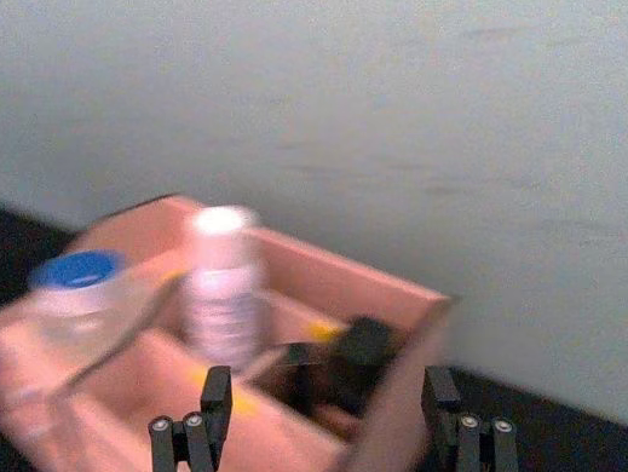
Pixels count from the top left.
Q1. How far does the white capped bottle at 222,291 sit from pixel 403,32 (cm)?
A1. It's about 23.6 cm.

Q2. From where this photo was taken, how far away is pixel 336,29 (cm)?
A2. Close to 38.0 cm.

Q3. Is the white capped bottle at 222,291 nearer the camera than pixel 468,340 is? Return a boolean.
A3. True

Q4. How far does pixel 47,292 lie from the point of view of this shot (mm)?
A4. I'd say 298 mm.

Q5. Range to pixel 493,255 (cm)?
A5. Roughly 39.3 cm from the viewpoint.

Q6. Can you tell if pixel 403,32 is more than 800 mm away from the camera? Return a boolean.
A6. False

